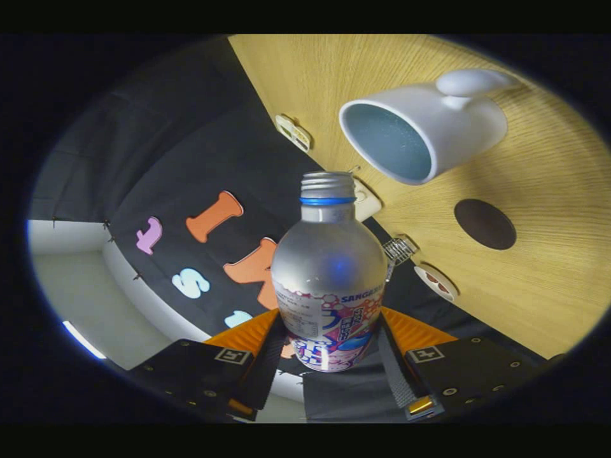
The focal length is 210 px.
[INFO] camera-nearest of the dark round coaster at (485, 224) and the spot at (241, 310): the dark round coaster at (485, 224)
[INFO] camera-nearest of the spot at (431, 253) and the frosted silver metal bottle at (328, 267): the frosted silver metal bottle at (328, 267)
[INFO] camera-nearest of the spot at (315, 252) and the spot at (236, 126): the spot at (315, 252)
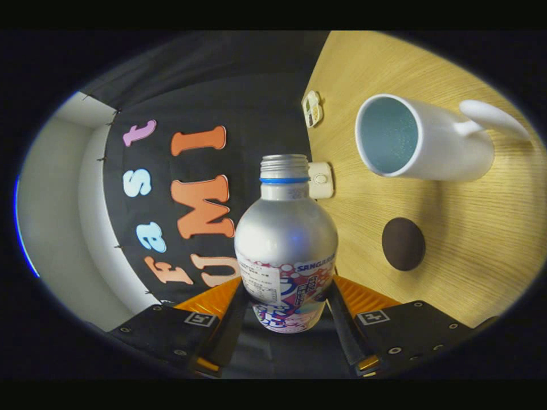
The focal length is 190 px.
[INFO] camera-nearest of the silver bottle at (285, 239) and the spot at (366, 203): the silver bottle at (285, 239)
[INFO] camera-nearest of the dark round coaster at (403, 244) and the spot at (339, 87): the dark round coaster at (403, 244)
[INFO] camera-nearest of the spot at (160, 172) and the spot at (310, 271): the spot at (310, 271)
